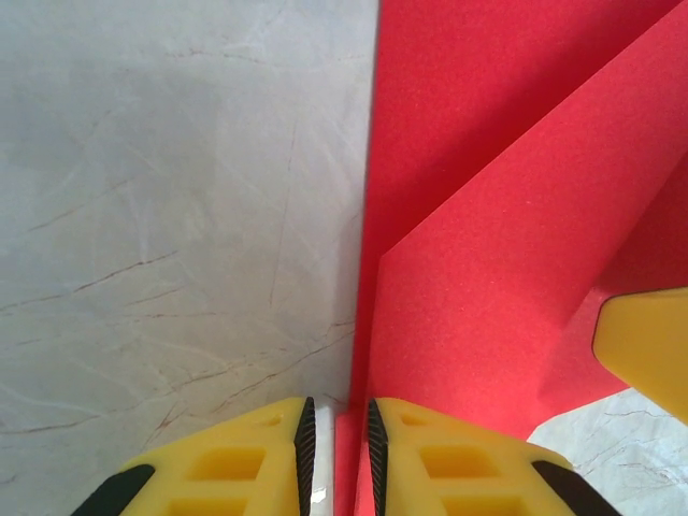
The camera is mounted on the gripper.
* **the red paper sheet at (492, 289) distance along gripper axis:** 27 millimetres
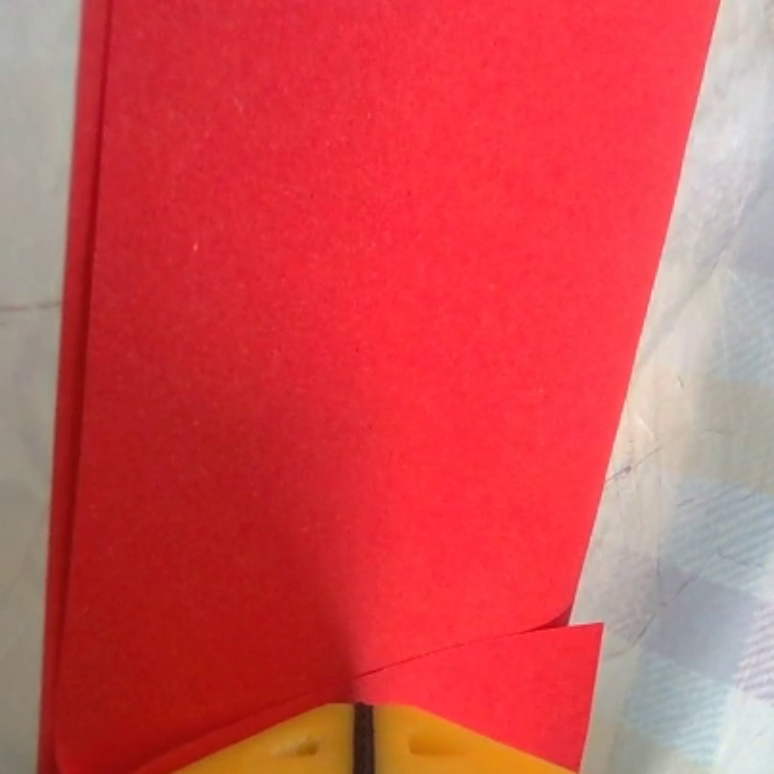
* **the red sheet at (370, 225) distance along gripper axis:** 8 millimetres
